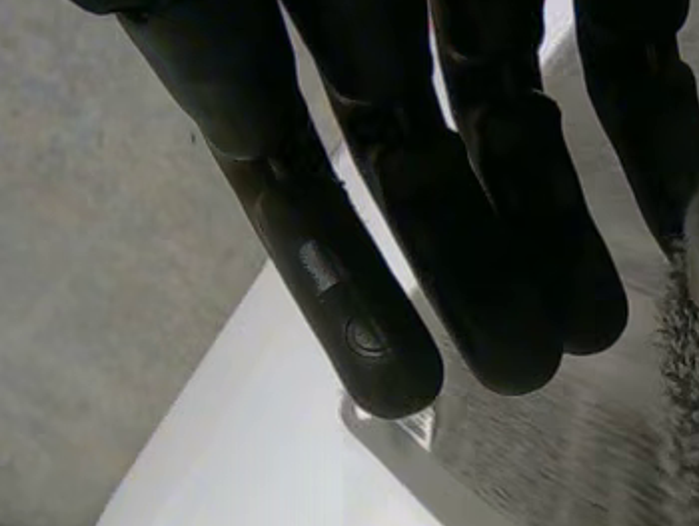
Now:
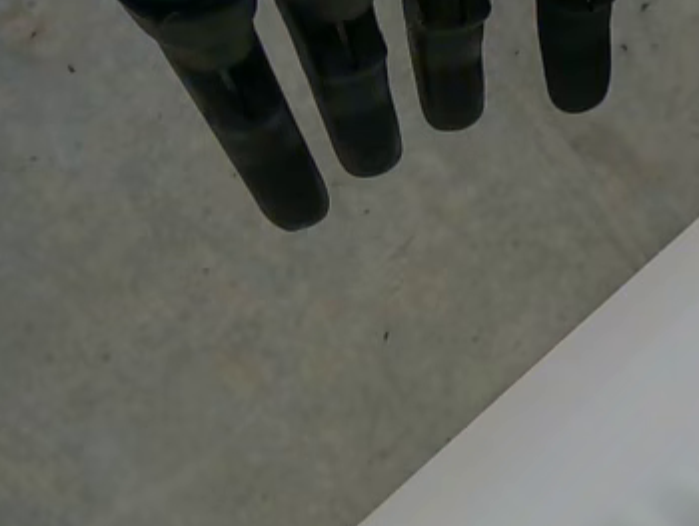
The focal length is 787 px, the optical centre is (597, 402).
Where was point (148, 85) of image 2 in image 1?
out of view
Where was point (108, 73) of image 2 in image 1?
out of view
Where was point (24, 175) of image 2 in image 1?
out of view
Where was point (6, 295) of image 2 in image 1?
out of view
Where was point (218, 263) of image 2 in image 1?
out of view
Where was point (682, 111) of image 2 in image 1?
out of view
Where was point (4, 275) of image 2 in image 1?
out of view
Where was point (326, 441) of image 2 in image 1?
[168, 252]
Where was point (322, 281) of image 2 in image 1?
[110, 93]
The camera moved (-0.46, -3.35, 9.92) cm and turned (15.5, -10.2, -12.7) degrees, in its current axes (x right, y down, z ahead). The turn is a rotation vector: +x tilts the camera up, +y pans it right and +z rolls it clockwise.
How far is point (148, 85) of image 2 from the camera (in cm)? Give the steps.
Same point in image 1: out of view, so can't triangulate
Depth ~ 54.9 cm
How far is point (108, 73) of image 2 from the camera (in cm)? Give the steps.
Same point in image 1: out of view, so can't triangulate
Depth ~ 54.0 cm
